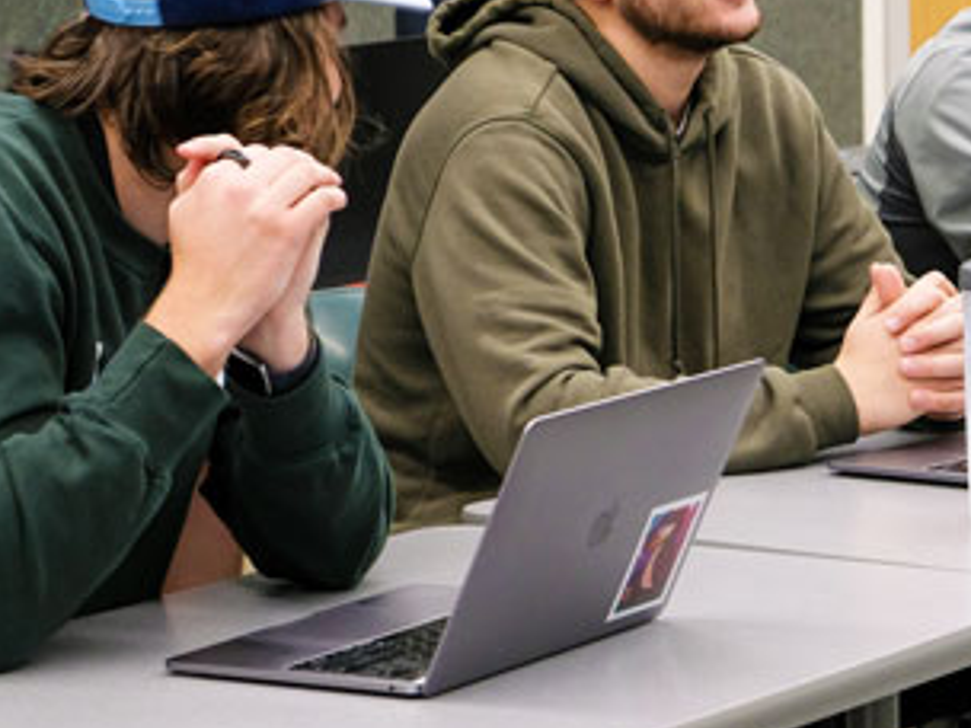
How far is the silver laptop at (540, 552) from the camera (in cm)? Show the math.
Edges: (165, 668), (725, 469)
Physical size: about 37.3 cm
Size in pixels = sqrt((725 - 165)^2 + (668 - 469)^2) = 594 px
Focal length: about 4250 px
Depth = focal length * physical size / size in pixels = 4250 * 37.3 / 594 = 266.9 cm
